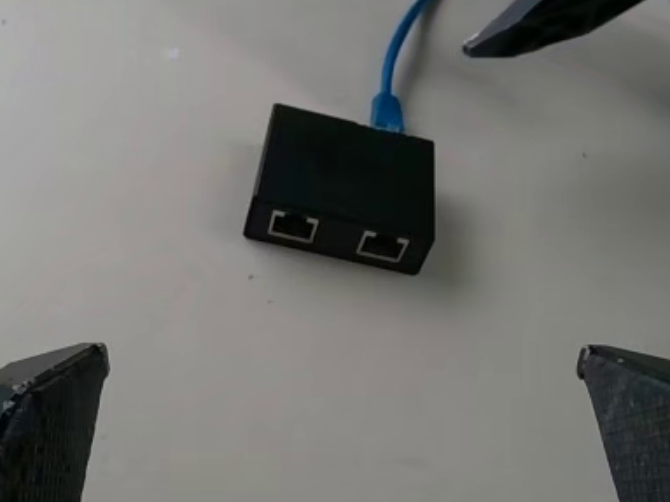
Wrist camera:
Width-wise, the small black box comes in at 5.5 cm.
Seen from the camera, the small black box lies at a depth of 20.9 cm.
